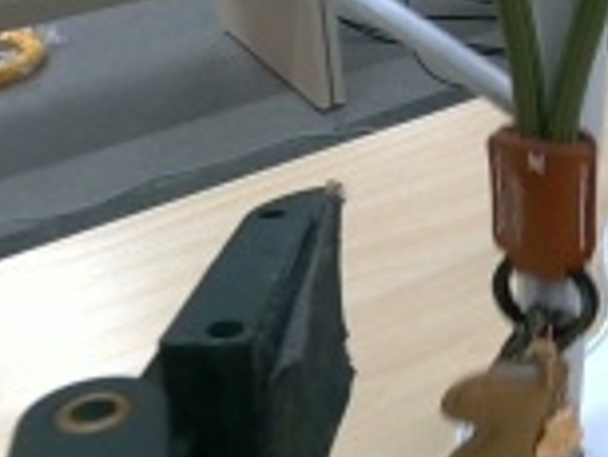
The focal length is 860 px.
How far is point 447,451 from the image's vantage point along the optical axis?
0.955 ft

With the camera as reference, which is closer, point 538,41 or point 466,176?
point 538,41

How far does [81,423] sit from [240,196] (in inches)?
14.59

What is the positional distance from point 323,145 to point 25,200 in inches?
22.57

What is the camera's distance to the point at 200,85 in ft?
6.83

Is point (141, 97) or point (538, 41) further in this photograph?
point (141, 97)

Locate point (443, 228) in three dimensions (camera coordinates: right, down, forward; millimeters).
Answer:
(65, 0, 393)

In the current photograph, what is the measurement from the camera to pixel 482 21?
207.0 centimetres

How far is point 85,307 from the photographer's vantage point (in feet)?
1.26

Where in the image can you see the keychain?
(542,208)

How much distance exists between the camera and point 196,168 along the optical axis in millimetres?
1784

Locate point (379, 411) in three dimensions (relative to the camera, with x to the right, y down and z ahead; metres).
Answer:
(0.028, 0.065, 0.310)

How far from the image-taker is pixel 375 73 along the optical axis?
200.6 centimetres

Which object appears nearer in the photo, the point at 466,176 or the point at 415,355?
the point at 415,355

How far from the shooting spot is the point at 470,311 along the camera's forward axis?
34.5cm

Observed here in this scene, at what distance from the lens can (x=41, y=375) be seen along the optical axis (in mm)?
355

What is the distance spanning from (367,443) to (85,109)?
1851 millimetres

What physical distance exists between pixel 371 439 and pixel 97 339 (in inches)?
4.94
